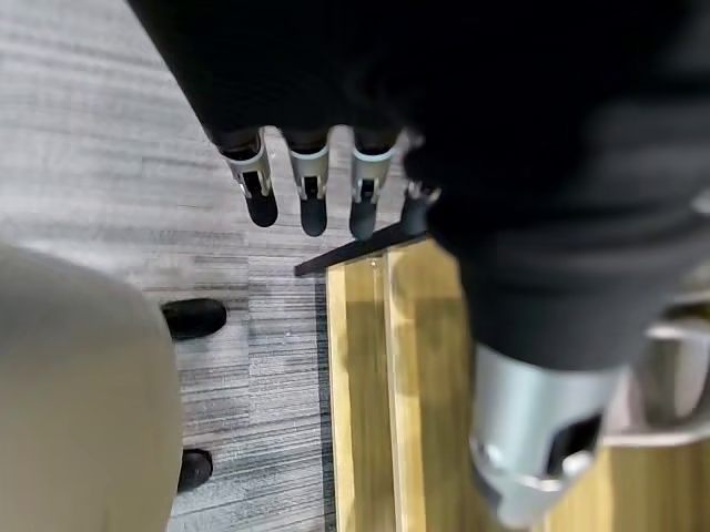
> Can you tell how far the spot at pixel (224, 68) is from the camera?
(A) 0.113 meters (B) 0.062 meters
(B)
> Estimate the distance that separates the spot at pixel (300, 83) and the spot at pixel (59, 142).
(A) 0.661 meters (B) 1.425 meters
(A)
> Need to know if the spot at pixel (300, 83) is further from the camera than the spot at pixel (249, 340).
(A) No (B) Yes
(A)
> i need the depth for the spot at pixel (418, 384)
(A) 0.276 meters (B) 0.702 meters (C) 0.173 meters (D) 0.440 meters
(D)
